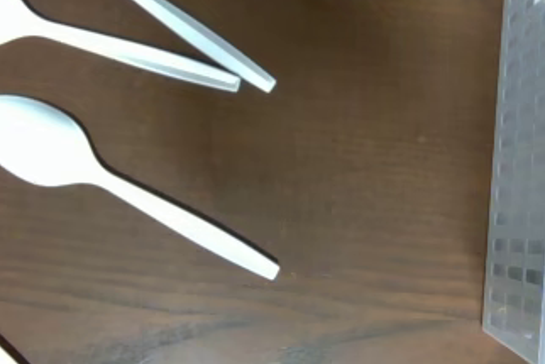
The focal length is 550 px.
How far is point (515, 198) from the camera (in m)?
0.269
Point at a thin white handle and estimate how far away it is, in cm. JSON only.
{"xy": [175, 217], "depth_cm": 27.9}
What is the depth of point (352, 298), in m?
0.294
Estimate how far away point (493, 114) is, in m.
0.307
